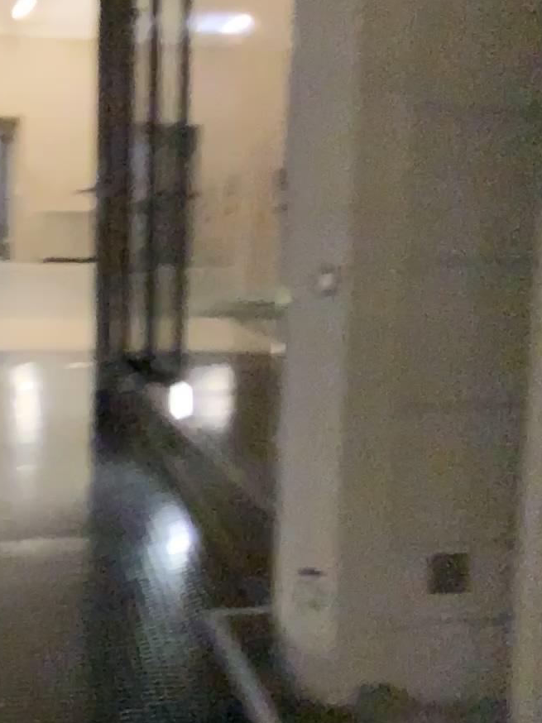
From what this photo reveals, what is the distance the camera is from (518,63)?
130 inches

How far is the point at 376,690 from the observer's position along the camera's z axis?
12.1 ft

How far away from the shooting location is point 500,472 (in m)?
3.65

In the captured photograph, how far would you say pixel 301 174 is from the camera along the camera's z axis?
364 cm

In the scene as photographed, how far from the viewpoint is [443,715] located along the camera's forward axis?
148 inches

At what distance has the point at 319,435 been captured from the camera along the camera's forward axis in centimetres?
366

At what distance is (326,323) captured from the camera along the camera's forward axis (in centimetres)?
362

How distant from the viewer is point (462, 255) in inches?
143

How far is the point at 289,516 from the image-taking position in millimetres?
3759
